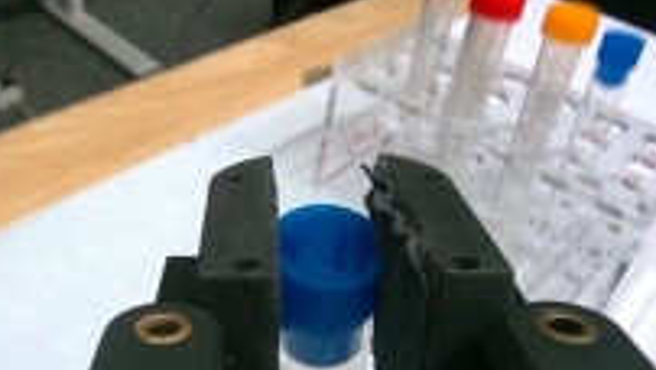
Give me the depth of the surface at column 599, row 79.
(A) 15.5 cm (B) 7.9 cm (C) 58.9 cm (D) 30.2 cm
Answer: (D)
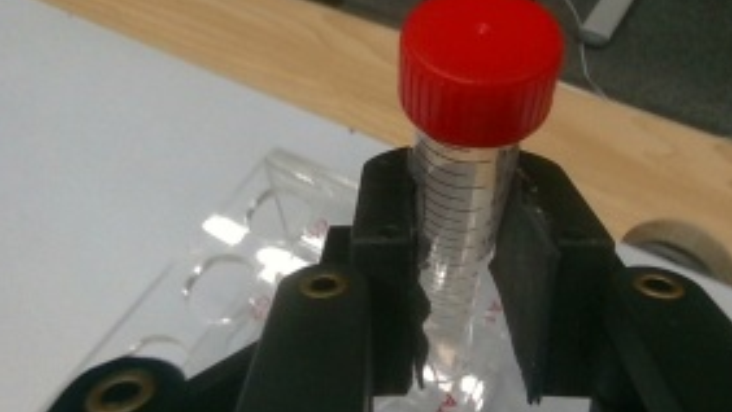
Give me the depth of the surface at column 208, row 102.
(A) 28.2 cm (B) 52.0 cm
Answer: (A)
